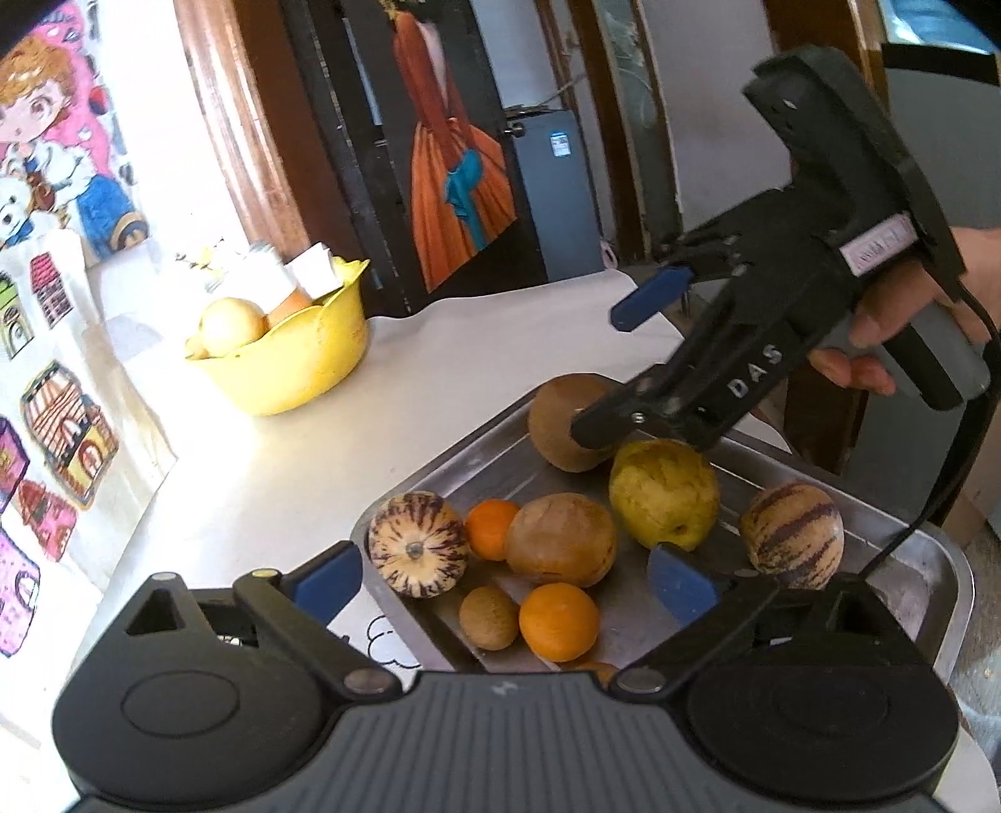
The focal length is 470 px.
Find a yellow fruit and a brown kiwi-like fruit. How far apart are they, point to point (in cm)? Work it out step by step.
Yellow fruit: pixel (662, 486), depth: about 18.5 cm
Brown kiwi-like fruit: pixel (557, 402), depth: about 25.8 cm
Gap in the image plane: about 5.4 cm
Depth gap = 25.8 - 18.5 = 7.3 cm
Straight-line distance = sqrt(gap in the image plane^2 + depth gap^2) = sqrt(5.4^2 + 7.3^2) = 9.1 cm
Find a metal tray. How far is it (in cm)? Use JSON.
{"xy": [502, 464], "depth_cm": 29.3}
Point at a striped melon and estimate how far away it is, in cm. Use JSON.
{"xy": [790, 529], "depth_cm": 15.3}
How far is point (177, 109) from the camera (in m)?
0.34
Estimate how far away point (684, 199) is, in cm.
134.3
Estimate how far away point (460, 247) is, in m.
0.96
